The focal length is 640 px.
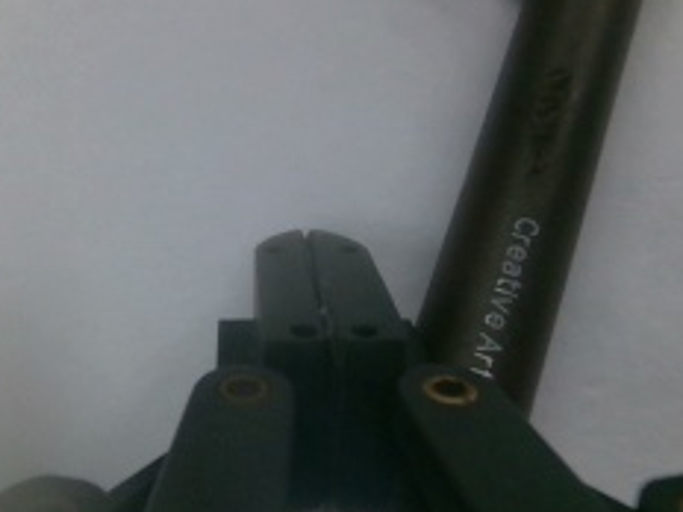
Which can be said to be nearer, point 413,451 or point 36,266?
point 413,451

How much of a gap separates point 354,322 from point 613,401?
0.177 ft

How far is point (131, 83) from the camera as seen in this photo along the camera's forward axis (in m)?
0.13

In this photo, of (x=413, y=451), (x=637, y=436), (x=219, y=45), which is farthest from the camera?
(x=219, y=45)

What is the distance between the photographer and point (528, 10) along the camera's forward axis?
11.9 cm

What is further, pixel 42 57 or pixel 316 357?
pixel 42 57

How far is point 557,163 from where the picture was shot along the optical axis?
10.9cm

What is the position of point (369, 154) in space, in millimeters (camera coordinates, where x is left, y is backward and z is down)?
(-5, -120, -19)

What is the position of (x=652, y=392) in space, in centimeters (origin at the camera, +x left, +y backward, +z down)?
(-4.8, -10.9, 2.1)

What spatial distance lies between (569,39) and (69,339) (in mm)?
103

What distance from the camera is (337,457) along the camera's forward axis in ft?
0.25

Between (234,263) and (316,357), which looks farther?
(234,263)

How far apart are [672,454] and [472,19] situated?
0.08 metres

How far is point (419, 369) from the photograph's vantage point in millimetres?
73

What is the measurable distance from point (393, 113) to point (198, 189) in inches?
1.55

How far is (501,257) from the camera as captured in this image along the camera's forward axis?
105 mm

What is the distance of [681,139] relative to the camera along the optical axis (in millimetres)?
119

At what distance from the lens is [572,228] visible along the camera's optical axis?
0.355 feet

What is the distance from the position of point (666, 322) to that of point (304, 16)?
0.09 meters

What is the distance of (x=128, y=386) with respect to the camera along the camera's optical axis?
11.1 cm

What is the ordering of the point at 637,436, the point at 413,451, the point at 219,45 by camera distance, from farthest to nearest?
the point at 219,45 → the point at 637,436 → the point at 413,451

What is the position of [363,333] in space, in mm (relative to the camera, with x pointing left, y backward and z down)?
(-2, -77, 9)

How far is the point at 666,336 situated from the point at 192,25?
0.10 m
